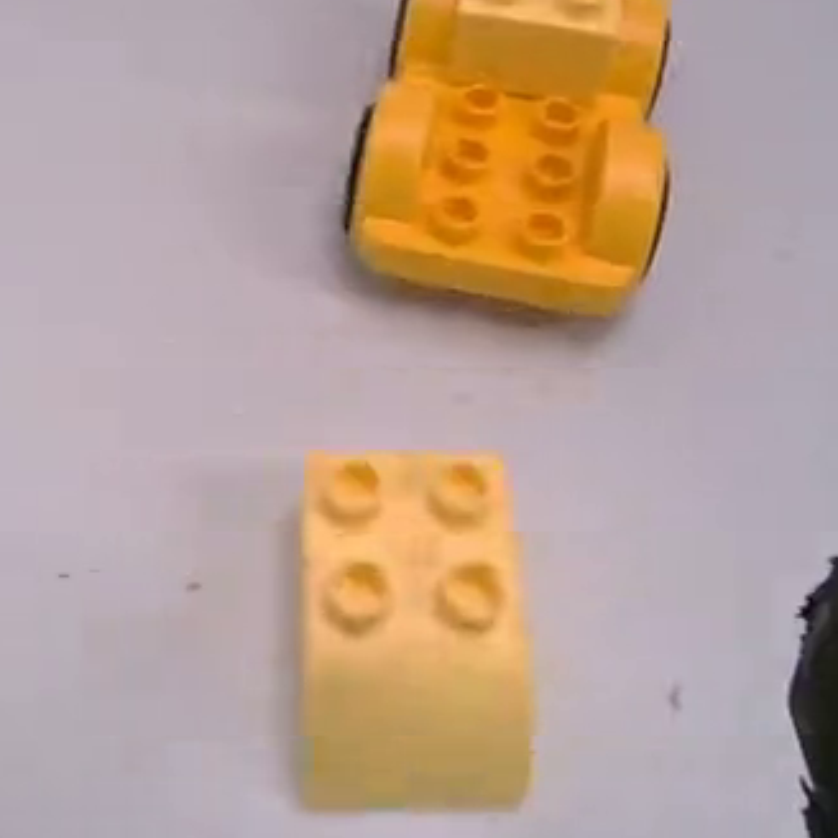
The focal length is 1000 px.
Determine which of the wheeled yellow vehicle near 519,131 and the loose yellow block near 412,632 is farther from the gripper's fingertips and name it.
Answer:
wheeled yellow vehicle
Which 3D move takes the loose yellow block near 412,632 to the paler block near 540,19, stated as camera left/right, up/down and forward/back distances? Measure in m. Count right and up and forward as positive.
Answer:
[+0.032, +0.105, +0.055]
